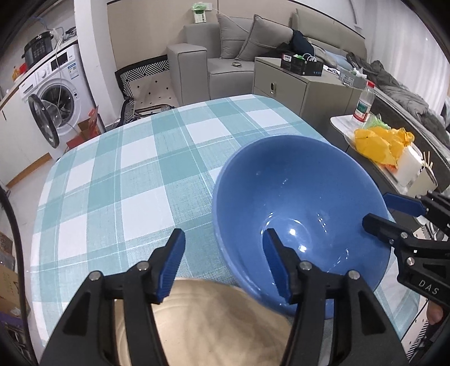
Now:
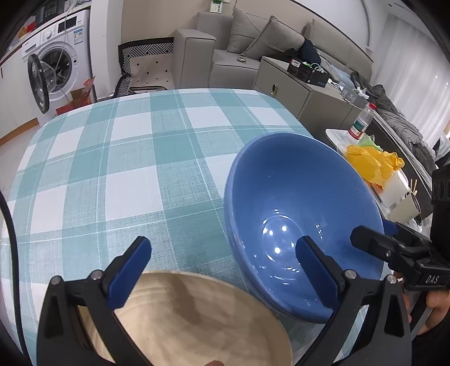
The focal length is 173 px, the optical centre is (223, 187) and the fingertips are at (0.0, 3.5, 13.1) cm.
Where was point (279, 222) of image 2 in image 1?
[281, 222]
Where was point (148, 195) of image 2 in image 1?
[159, 213]
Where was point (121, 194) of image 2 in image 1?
[136, 215]
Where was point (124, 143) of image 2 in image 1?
[133, 169]
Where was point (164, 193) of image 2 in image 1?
[174, 210]
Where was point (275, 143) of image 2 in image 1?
[262, 146]
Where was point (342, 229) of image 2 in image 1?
[350, 219]
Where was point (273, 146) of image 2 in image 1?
[261, 150]
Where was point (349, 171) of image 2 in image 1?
[344, 160]
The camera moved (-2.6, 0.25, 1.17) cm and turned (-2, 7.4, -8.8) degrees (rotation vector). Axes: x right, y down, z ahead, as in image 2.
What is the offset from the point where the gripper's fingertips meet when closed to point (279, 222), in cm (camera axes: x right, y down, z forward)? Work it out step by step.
Same point in image 1: (281, 222)
Lens distortion: small
Without the rotation = (281, 222) rotated by (2, -7.4, 8.8) degrees = (252, 221)
Parallax in x = 252 − 279 = -27 px
Pixels from centre = 252 − 223 = 29 px
Depth = (focal length × move right − pixels from centre × move ahead) / parallax = (173 × (-2.6) − 29 × 1.17) / (-27) = (-449.8 − 33.93) / (-27) = -483.73 / (-27) = 17.9 cm
Right of the camera ≈ 6.1 cm
Down from the camera ≈ 3.8 cm
From the fingertips = (right, down, depth) − fingertips = (6.1, 3.8, 17.9) − (0.0, 3.5, 13.1) = (6.1, 0.3, 4.8) cm
Would the fingertips close on that exact spot? no
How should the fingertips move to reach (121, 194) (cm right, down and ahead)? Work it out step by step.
Same point in image 1: (136, 215)
Lens distortion: too large to triangulate
Depth by eye ≈ 19.5 cm
Right of the camera ≈ -13.2 cm
Down from the camera ≈ 0.9 cm
From the fingertips = (right, down, depth) − fingertips = (-13.2, 0.9, 19.5) − (0.0, 3.5, 13.1) = (-13.2, -2.6, 6.4) cm
Would the fingertips close on that exact spot? no
